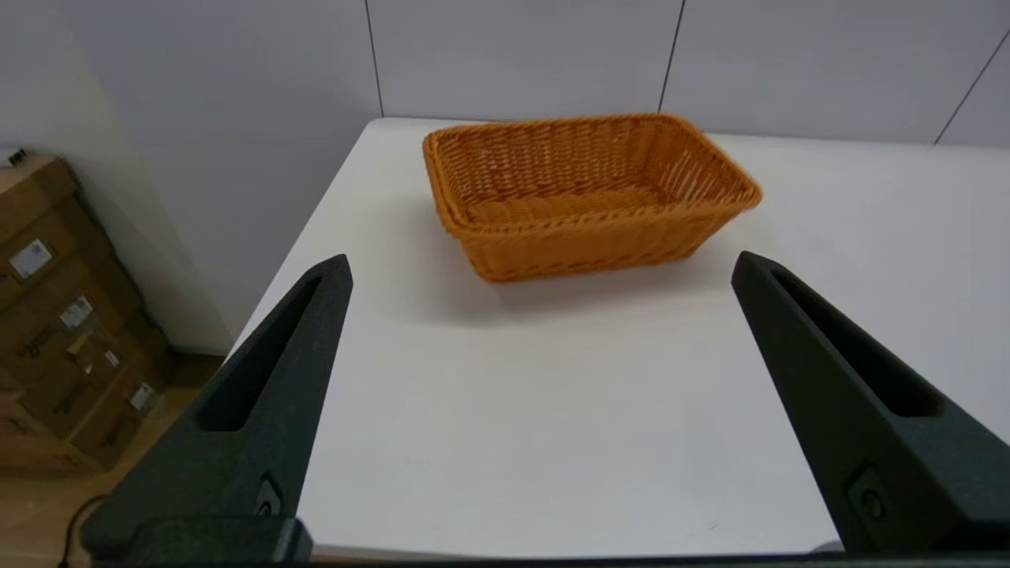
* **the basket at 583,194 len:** 30 cm
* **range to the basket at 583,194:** 61 cm
